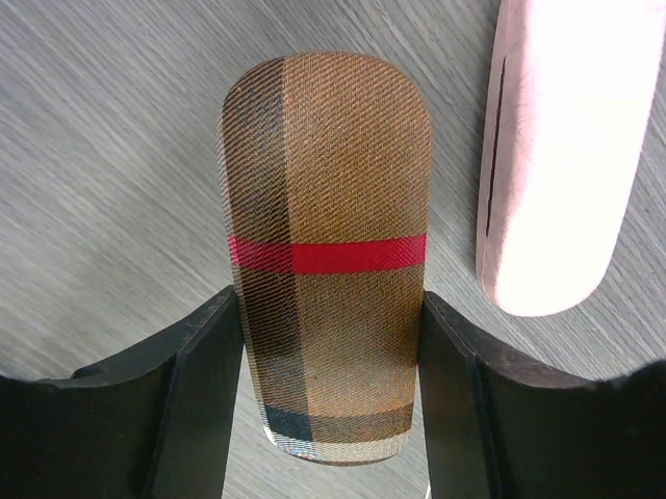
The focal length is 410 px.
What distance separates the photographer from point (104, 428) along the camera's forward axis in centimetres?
5.7

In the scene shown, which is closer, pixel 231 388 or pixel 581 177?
pixel 231 388

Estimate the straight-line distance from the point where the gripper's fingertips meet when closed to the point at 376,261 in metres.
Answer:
0.039

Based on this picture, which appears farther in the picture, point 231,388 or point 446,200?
point 446,200

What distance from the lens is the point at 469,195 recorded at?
20.4 centimetres

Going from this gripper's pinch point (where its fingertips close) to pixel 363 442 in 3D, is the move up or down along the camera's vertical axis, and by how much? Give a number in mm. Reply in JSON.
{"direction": "down", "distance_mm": 48}

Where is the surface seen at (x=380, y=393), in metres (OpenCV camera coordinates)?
(0.015, 0.046, 0.131)

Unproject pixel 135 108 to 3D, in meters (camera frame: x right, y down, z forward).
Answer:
(-0.088, -0.064, 0.180)

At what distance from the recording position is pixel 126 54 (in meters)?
0.172

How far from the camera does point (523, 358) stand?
8.6 cm

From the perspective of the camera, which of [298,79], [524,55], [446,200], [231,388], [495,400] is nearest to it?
[495,400]

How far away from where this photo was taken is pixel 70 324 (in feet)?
0.714

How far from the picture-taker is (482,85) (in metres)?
0.185

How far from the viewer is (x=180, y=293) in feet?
0.704

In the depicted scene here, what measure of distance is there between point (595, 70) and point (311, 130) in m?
0.123

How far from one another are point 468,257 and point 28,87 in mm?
221

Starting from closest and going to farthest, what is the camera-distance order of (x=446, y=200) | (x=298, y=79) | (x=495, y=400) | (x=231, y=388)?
(x=495, y=400) < (x=298, y=79) < (x=231, y=388) < (x=446, y=200)

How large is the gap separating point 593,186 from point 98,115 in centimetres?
21.7

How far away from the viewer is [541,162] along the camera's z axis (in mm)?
163

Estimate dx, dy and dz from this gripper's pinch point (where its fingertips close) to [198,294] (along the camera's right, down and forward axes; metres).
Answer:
(-0.069, 0.006, 0.066)

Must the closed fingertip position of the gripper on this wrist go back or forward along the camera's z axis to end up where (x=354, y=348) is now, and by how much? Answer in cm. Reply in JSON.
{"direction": "back", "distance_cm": 2.5}

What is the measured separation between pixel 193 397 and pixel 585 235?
6.73 inches

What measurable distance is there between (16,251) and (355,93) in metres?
0.197

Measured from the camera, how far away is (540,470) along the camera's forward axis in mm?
62

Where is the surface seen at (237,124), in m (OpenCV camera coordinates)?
(-0.024, -0.032, 0.103)

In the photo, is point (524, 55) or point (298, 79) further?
point (524, 55)

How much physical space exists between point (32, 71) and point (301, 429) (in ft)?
0.607
